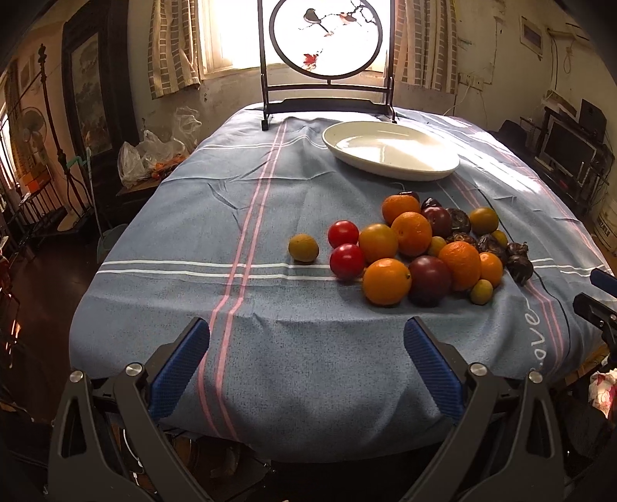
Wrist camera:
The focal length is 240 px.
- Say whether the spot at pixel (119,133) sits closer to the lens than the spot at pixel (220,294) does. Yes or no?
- no
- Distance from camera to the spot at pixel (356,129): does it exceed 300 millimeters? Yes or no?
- yes
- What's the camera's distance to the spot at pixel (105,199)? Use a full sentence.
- The depth of the spot at pixel (105,199) is 1142 millimeters.
